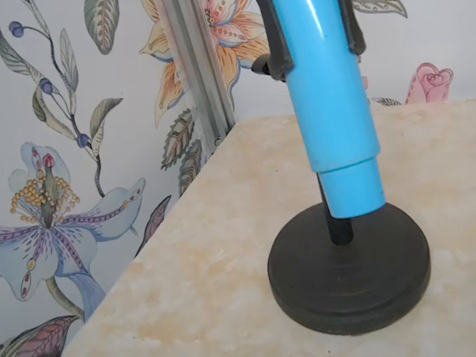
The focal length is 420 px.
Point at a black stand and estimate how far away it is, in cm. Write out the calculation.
Location: (348, 290)
Endpoints: (267, 269), (430, 269)
Span in pixels = 430 − 267 = 163 px
Real span ≈ 10.4 cm
Depth = focal length × real span ÷ span in pixels = 420 × 10.4 ÷ 163 = 26.8 cm
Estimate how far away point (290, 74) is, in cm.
17.7
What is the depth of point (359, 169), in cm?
17.4
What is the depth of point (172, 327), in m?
0.287
